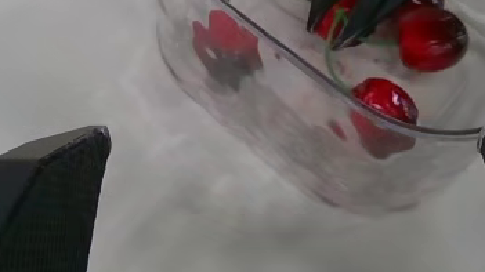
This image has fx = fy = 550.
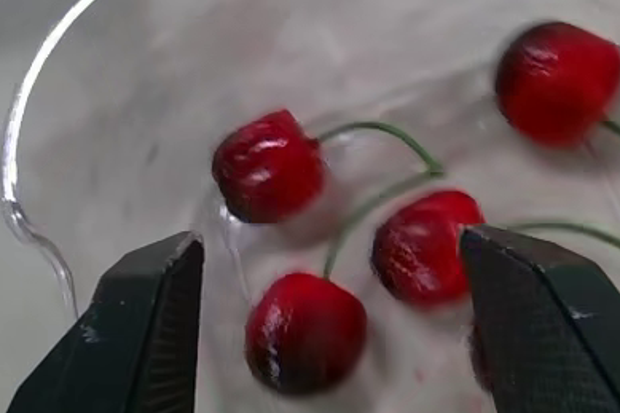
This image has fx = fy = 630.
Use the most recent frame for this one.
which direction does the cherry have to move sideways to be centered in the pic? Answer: Left.
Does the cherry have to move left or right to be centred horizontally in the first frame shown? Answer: Left.
